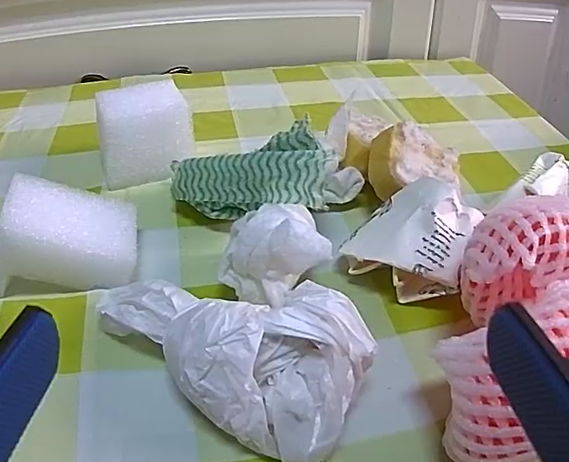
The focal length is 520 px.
Let me know the depth of the surface at (285, 285). [mm]
264
What distance is there between the surface at (224, 449) and the surface at (459, 137) (mm)?
346
please estimate depth for the surface at (224, 449)
[mm]
222
i need the depth for the surface at (459, 137)
[mm]
448
